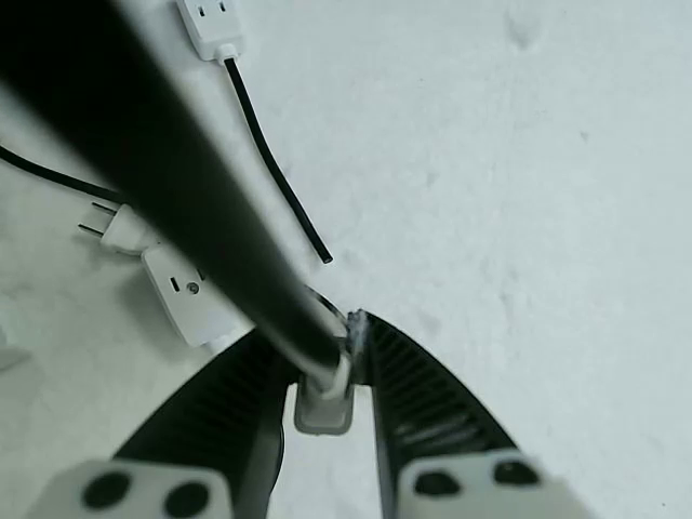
Between the loose two-prong plug at (112, 226) and the white plug at (322, 408), which is nearer the lens?
=> white plug
the depth at pixel (7, 494) (centimetres)? Digits only.
=> 20.5
Tell me the distance between the camera and pixel (537, 411). In centimetres, please. Digits only.
=> 24.9
How far away from the viewer does pixel (649, 228) sit (centimetres)? Digits only.
=> 29.2
